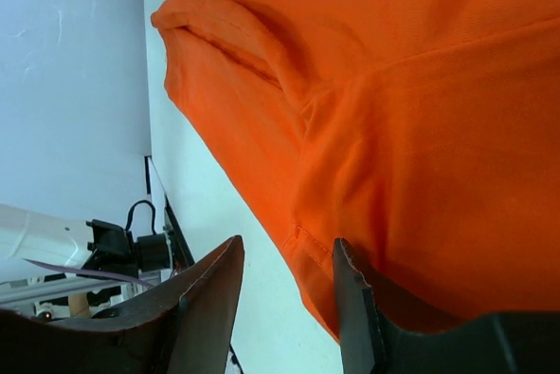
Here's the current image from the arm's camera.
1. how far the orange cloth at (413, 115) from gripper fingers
6.8 cm.
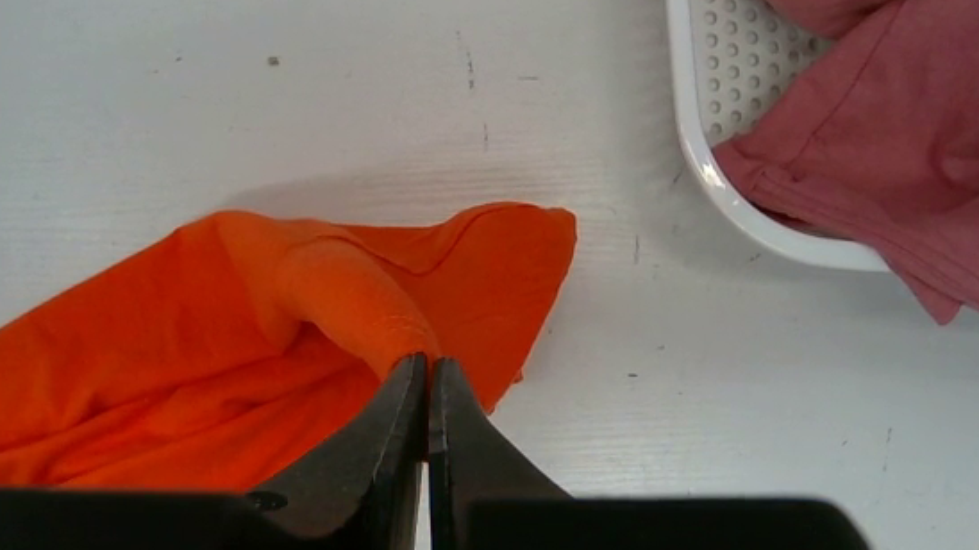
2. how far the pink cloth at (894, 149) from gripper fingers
29.5 cm.
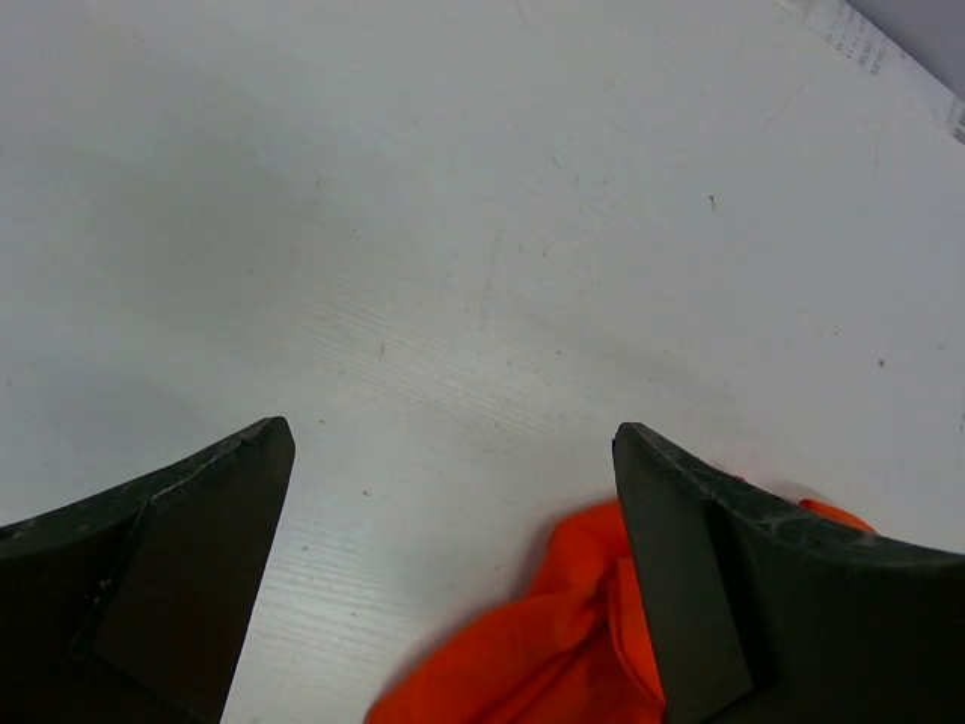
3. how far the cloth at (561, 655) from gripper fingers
26.1 cm.
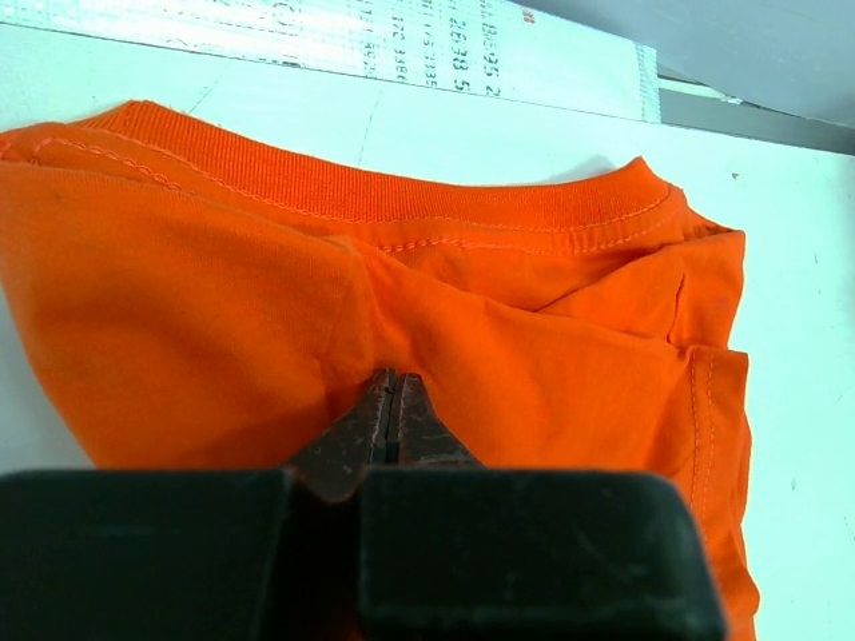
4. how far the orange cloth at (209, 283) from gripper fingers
5.7 cm.
